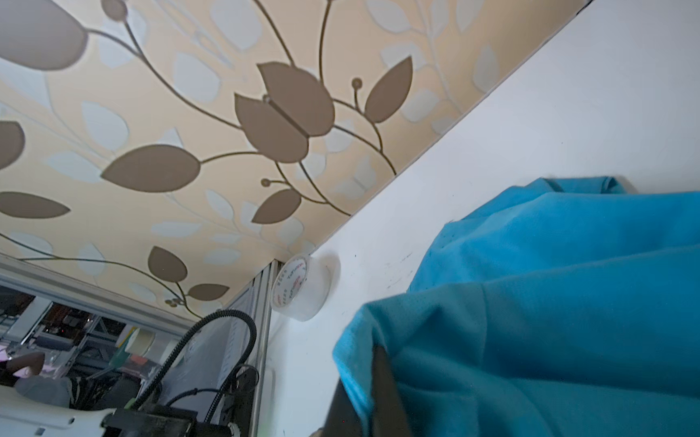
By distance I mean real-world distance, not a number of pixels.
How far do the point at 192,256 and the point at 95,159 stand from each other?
0.229 metres

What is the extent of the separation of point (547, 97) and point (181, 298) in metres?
0.798

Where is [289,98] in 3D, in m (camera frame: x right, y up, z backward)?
(-0.096, 0.181, -0.434)

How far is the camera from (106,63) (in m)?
0.382

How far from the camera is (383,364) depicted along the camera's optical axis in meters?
0.083

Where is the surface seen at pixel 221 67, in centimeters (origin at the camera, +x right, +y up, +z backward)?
(-18.5, 20.6, -39.9)

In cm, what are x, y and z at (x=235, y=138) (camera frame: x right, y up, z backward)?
(-18.9, 12.6, -46.2)

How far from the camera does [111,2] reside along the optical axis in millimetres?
344

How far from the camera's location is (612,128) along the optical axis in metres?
0.246

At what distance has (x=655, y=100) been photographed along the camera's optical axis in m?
0.231

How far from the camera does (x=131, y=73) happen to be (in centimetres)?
39.2

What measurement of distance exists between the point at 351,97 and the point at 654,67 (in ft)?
1.189

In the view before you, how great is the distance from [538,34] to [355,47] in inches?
12.06

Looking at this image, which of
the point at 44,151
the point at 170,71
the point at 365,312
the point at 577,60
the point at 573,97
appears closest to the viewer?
the point at 365,312

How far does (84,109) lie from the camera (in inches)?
16.23

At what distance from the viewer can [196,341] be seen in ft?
2.301

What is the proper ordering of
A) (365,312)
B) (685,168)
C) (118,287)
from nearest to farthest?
1. (365,312)
2. (685,168)
3. (118,287)

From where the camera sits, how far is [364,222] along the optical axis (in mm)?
462

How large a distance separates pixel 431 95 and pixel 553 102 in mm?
194

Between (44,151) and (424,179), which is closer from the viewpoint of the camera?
(424,179)

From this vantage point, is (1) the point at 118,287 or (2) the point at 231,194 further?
(1) the point at 118,287

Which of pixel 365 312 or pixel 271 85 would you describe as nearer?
pixel 365 312

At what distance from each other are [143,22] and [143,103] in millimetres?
103
